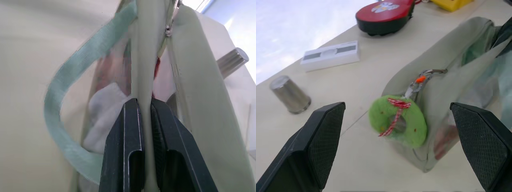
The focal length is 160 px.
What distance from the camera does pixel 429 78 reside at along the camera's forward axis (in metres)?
0.18

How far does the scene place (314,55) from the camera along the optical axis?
1.667 feet

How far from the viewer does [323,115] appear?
74 millimetres

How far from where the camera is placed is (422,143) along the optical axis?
176 millimetres

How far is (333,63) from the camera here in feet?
1.63

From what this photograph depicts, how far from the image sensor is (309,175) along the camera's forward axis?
6.3cm

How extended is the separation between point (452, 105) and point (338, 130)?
7.4cm

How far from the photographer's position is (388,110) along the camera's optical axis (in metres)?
0.17

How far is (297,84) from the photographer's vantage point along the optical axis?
481 mm

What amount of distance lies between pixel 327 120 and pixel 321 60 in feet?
1.52

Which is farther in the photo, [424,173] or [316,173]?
[424,173]

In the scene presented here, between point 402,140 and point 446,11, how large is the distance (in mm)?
638

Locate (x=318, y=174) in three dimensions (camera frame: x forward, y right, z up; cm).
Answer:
(6.4, -2.7, -3.2)

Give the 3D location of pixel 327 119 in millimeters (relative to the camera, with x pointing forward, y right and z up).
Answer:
(75, -27, -11)

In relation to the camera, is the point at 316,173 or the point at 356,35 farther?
the point at 356,35

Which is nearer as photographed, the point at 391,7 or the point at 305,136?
the point at 305,136

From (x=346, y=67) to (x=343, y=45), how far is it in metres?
0.08

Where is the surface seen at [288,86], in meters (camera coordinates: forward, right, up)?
(0.363, -0.222, 0.024)

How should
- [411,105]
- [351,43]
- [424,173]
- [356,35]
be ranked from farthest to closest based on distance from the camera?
[356,35] → [351,43] → [424,173] → [411,105]

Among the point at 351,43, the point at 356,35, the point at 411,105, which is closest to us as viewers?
the point at 411,105

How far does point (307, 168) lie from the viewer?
6.1cm

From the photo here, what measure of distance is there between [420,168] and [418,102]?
13.5 centimetres
